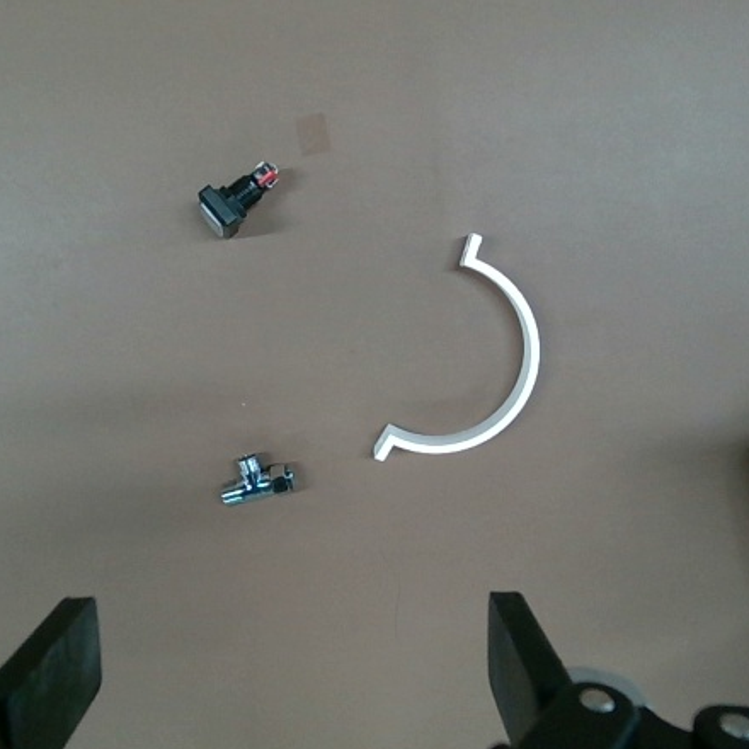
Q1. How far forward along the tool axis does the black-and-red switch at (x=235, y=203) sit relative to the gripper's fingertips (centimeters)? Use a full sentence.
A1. Counting only the direction the gripper points, the black-and-red switch at (x=235, y=203) is ahead of the jaw tips by 34.0 cm.

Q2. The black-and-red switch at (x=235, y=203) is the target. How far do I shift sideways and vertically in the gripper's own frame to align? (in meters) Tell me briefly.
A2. It's 0.067 m to the left and 0.149 m up.

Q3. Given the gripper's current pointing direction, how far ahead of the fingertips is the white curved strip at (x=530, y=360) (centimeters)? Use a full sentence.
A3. The approach-axis offset between the TCP and the white curved strip at (x=530, y=360) is 36.3 cm.

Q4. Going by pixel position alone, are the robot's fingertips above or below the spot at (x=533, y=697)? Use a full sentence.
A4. In the picture, the robot's fingertips are above the spot at (x=533, y=697).

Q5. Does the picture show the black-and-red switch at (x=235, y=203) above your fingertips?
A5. Yes.

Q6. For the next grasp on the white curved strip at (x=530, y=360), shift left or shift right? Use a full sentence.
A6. To bring the tool in line with the white curved strip at (x=530, y=360), nudge it right.

